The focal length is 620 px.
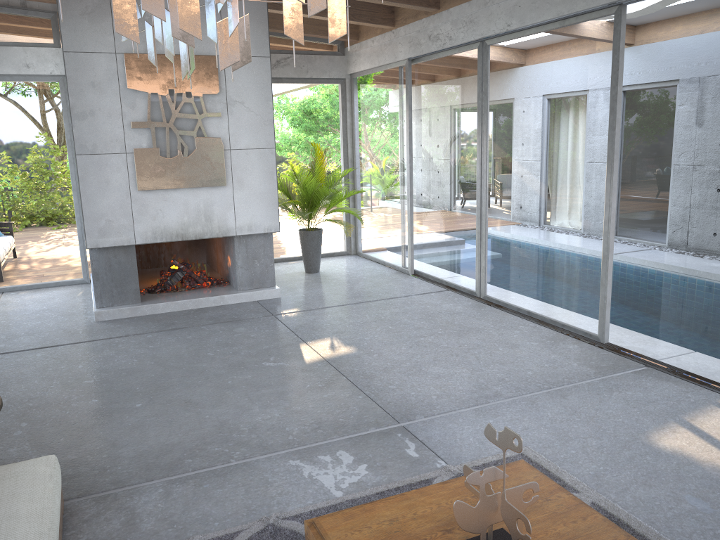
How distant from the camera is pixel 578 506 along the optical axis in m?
2.43

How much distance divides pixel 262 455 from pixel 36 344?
129 inches

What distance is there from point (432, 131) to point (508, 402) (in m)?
4.20

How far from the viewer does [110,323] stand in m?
6.43

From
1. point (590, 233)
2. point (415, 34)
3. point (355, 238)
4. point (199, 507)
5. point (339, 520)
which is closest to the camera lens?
point (339, 520)

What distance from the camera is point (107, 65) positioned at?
20.1ft

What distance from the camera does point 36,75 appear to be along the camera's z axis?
25.3 feet

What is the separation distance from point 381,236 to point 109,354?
448cm

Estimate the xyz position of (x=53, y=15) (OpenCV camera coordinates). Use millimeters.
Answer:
(-3768, -3128, 7673)

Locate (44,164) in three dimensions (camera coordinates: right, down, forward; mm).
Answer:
(-4024, -1341, 7956)

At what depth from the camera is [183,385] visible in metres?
4.70

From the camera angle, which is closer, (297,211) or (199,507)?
(199,507)

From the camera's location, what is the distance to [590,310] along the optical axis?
17.8 ft

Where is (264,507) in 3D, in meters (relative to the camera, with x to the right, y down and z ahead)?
(-0.48, 1.18, 3.10)

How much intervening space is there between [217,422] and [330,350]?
5.00 ft

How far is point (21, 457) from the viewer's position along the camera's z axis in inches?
145

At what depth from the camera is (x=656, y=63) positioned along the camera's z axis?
9.35 meters

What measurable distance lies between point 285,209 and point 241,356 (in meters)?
3.68

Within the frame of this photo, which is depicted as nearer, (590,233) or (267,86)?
(590,233)

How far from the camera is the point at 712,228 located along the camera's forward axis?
8.81 meters

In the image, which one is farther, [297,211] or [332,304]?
[297,211]

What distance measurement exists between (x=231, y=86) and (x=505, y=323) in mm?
3770

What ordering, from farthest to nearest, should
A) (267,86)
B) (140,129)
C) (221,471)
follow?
(267,86), (140,129), (221,471)
